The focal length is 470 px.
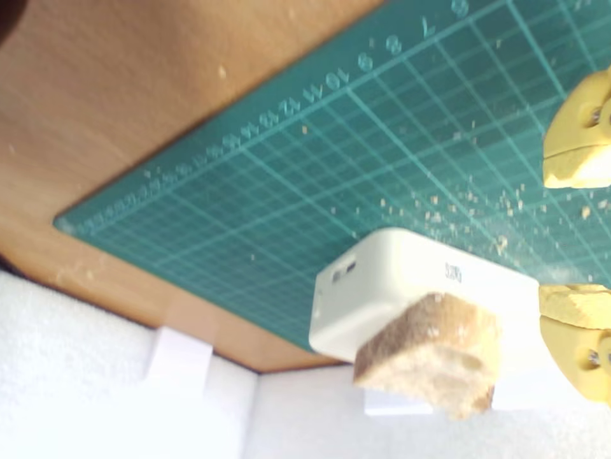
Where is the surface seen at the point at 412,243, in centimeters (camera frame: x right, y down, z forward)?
(7.0, 0.9, 31.0)

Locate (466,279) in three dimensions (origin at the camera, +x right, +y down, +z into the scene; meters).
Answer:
(0.106, 0.033, 0.317)

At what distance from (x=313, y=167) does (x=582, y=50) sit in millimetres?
135

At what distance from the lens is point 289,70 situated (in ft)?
0.723

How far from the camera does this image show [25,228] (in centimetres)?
38.0

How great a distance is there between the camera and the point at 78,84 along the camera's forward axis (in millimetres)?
244

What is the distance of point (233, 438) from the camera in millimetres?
579

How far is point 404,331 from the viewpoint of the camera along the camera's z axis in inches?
10.72

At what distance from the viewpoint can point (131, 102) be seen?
0.824ft

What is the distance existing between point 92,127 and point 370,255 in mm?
188

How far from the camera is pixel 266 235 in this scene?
0.340 metres

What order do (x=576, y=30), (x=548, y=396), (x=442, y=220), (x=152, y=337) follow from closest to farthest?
1. (x=576, y=30)
2. (x=442, y=220)
3. (x=548, y=396)
4. (x=152, y=337)

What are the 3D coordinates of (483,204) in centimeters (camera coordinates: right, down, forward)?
(10.4, -1.4, 28.3)

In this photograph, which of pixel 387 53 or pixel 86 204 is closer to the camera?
pixel 387 53

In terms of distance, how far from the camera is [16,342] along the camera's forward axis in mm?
432

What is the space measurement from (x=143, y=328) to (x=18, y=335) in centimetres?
12.8

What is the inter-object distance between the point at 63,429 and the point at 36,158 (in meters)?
0.282

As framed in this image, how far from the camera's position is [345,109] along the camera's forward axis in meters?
0.234

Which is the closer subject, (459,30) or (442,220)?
(459,30)

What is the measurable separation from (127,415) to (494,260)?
0.395 meters

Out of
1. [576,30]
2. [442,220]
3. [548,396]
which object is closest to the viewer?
[576,30]

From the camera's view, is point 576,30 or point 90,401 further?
point 90,401

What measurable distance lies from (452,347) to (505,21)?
0.156 metres
